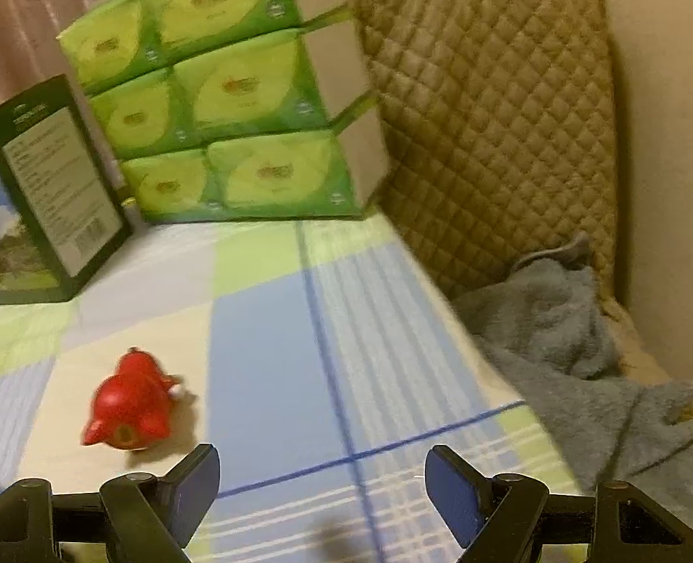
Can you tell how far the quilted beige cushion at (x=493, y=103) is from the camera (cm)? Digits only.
55.4
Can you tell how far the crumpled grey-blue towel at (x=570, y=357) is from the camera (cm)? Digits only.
55.7
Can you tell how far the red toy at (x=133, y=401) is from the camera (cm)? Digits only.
23.3
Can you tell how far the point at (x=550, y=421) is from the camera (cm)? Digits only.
44.4
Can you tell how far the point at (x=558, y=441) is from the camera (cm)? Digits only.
43.1
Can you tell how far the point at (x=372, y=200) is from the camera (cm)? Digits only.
42.3
